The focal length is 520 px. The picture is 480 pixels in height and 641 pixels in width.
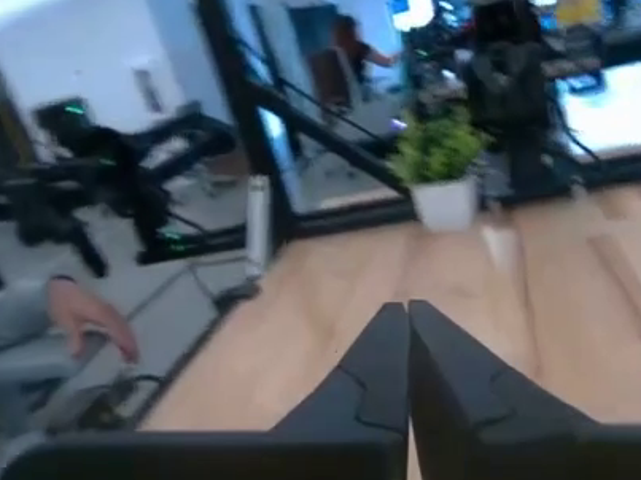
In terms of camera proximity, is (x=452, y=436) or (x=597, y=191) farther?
(x=597, y=191)

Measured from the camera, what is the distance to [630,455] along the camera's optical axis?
34 millimetres

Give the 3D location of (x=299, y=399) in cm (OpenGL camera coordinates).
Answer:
(-1.6, -12.9, -42.2)

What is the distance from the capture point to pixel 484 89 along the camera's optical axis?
0.50 metres

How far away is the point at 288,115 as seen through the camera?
0.73 metres

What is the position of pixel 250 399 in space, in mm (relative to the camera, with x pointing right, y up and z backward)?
(-57, -134, -440)

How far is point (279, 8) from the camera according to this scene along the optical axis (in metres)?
3.22

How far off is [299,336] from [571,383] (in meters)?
0.26

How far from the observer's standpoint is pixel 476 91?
0.50 m

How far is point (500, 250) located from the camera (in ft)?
1.83

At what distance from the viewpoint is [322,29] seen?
10.262 ft

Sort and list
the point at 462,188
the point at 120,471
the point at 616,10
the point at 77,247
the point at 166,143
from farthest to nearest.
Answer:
the point at 616,10 → the point at 166,143 → the point at 77,247 → the point at 462,188 → the point at 120,471

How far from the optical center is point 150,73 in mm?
3604

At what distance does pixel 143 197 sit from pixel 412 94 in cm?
47.9

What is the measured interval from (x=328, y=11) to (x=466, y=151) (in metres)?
2.89

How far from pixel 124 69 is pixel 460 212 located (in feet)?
11.41

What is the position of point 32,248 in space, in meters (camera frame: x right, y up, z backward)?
(-0.398, -0.012, -0.748)

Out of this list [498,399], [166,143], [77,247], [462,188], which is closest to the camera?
[498,399]

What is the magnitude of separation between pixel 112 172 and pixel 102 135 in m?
0.06

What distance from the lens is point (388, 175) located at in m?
0.68

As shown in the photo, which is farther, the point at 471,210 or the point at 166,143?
the point at 166,143

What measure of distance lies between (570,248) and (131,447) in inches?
21.74

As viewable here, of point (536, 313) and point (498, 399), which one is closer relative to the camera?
point (498, 399)
